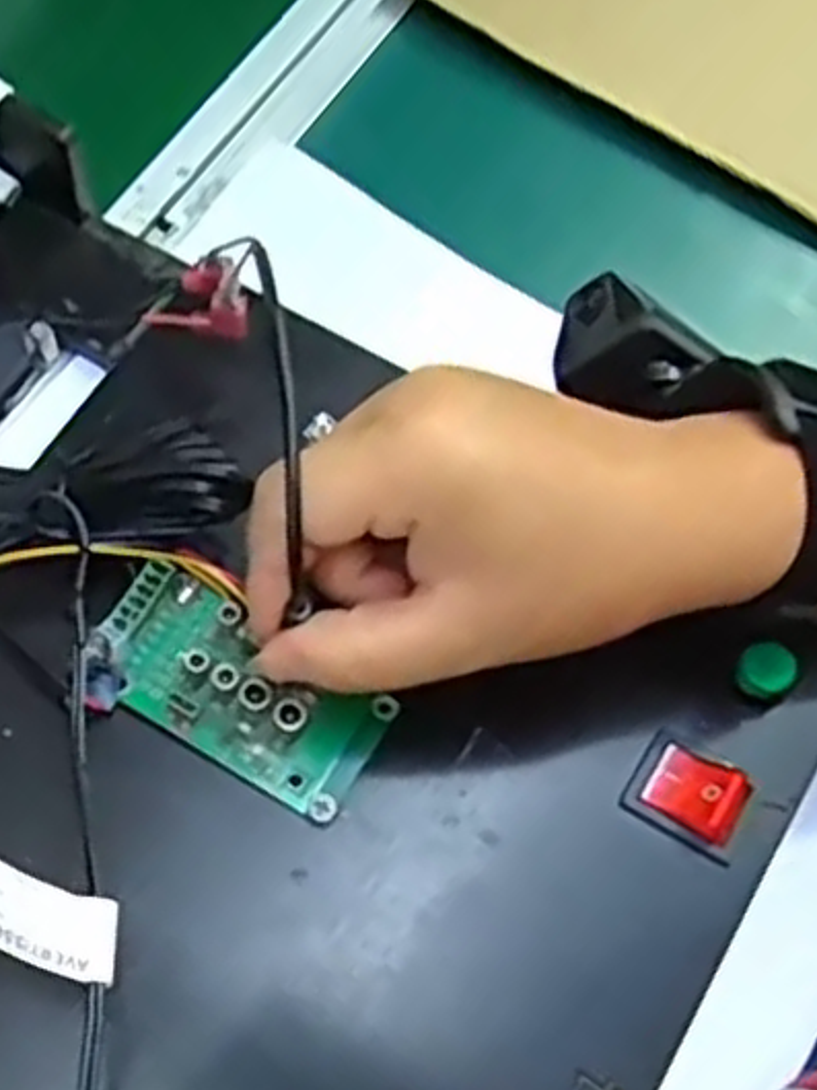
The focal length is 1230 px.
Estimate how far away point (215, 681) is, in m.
0.31
